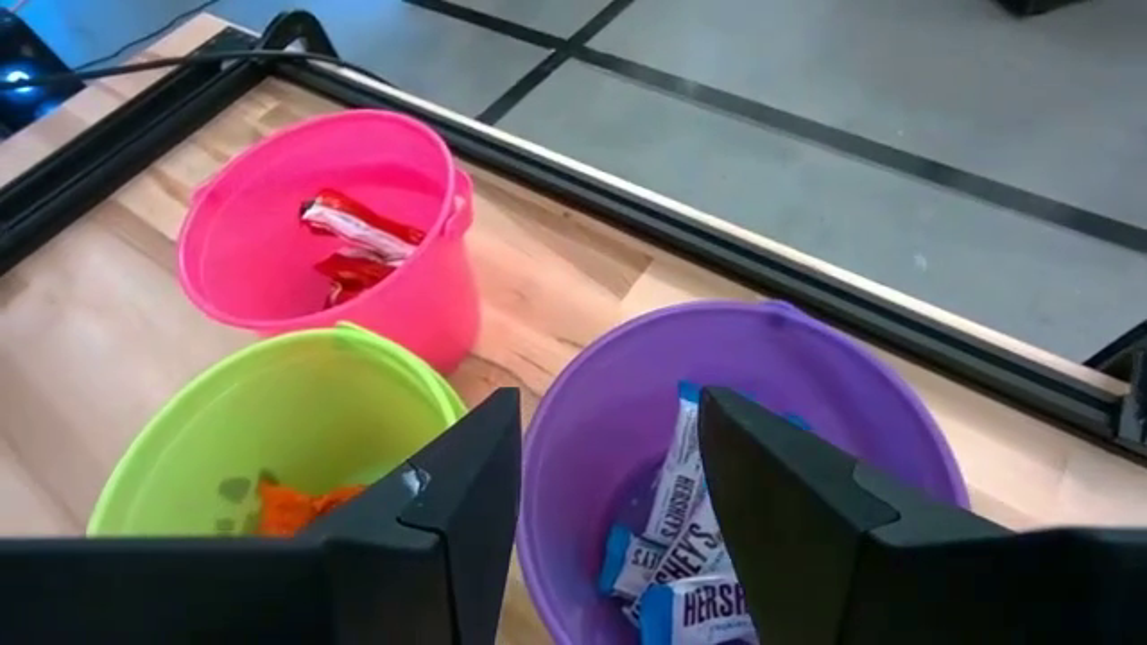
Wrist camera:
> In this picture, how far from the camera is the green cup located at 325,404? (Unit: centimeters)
~28.5 cm
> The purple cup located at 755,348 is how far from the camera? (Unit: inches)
~9.6 in
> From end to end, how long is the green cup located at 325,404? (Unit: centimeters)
~13.7 cm
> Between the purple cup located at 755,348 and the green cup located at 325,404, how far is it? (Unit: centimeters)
~20.3 cm
